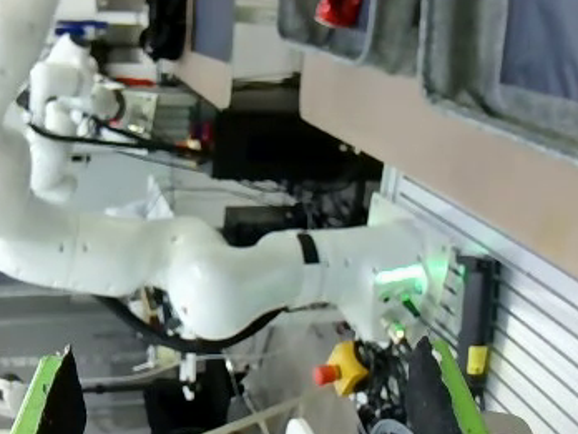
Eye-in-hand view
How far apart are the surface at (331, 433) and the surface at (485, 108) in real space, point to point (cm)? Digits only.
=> 266.9
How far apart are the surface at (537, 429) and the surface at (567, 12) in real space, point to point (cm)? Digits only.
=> 49.5
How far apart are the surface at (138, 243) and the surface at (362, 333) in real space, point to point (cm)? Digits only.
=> 39.5
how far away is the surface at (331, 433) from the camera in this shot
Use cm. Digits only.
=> 295.4
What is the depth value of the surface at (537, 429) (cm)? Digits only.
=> 69.5
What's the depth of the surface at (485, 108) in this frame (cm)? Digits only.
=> 56.0
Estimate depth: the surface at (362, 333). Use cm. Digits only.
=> 97.0
